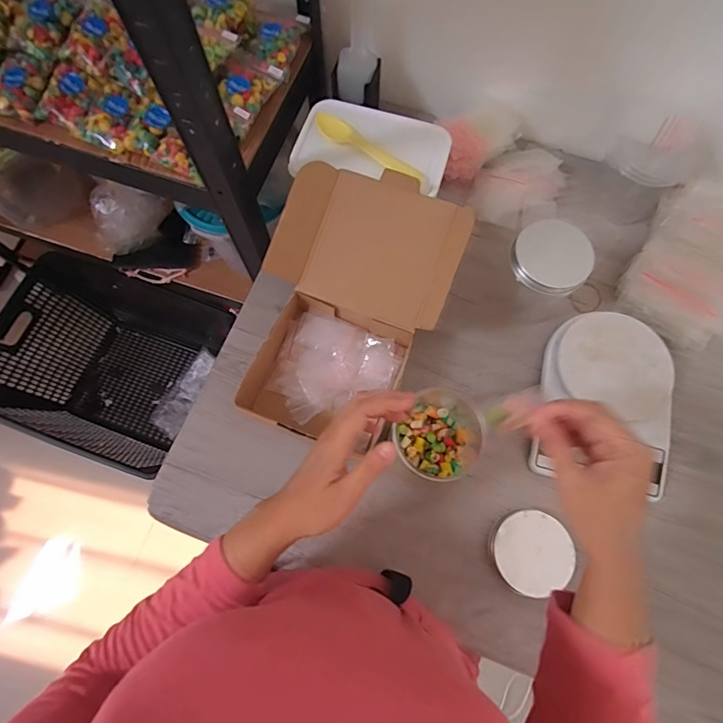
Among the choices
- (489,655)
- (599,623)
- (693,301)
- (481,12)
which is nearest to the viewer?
(599,623)

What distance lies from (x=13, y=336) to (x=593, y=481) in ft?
4.644

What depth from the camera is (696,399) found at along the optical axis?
548mm

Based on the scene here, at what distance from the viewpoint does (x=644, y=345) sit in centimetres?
53.2

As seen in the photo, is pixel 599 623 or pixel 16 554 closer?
pixel 599 623

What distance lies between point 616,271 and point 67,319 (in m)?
1.434

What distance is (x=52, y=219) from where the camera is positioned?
1.028 m

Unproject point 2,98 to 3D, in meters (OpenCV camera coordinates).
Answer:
(-0.480, -0.351, 0.571)

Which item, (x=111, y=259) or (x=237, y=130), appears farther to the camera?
(x=111, y=259)

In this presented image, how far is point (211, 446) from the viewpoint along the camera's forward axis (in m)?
0.524

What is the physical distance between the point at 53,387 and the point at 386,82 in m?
1.304

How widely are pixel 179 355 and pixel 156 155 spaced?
1066mm

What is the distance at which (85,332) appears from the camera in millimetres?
1370

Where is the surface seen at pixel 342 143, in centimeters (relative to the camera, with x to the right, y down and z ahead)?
(-2.4, -27.4, 53.7)

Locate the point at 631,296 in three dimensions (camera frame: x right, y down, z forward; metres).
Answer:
(0.358, -0.087, 0.566)

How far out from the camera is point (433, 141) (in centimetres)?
55.5

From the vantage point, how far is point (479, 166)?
651 mm

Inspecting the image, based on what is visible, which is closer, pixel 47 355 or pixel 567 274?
pixel 567 274

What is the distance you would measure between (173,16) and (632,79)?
60.6cm

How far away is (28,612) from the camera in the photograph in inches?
50.37

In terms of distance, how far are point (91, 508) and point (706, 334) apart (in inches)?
63.71

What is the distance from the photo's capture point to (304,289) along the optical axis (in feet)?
1.759

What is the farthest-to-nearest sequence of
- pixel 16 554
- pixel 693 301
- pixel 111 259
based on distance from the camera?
pixel 16 554 > pixel 111 259 > pixel 693 301
